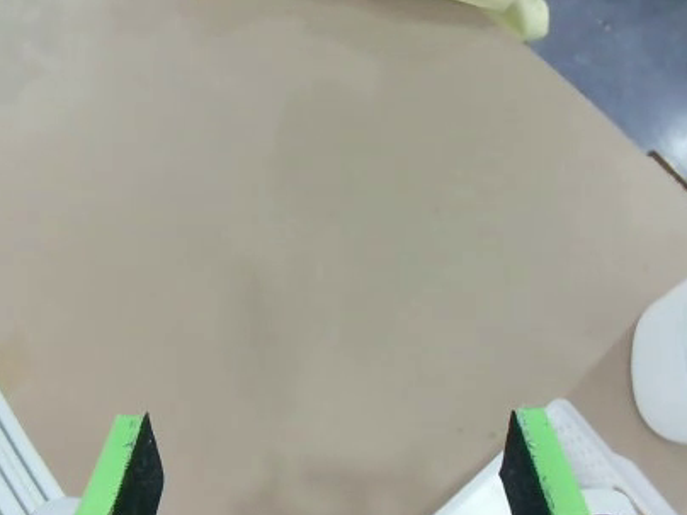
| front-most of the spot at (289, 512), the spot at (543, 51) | The spot at (289, 512). |
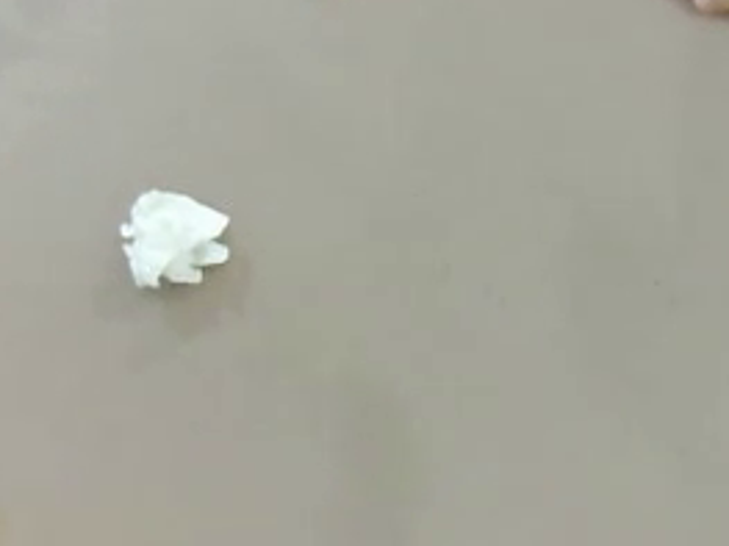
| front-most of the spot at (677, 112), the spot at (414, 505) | The spot at (414, 505). |
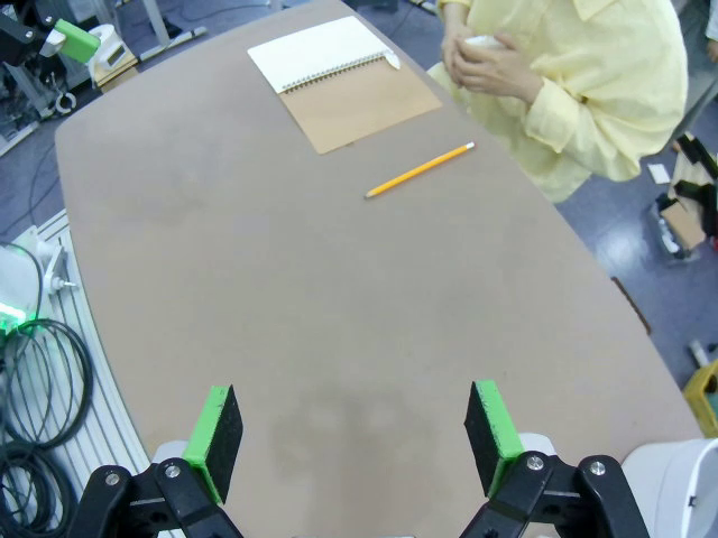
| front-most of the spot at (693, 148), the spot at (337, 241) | The spot at (337, 241). |
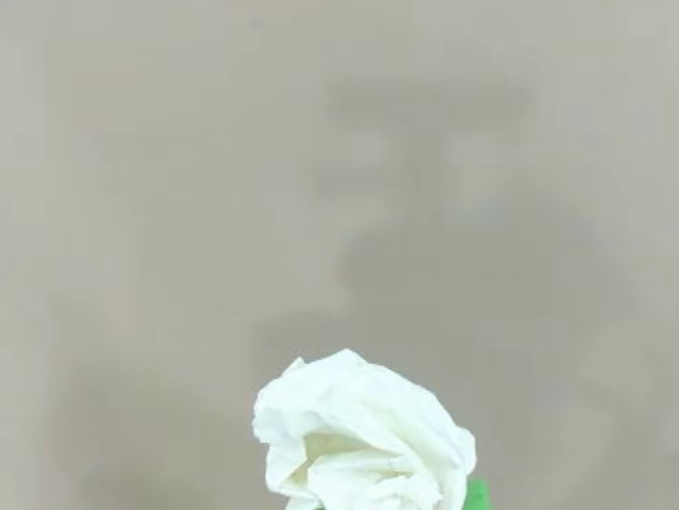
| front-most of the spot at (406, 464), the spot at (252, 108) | The spot at (406, 464). |
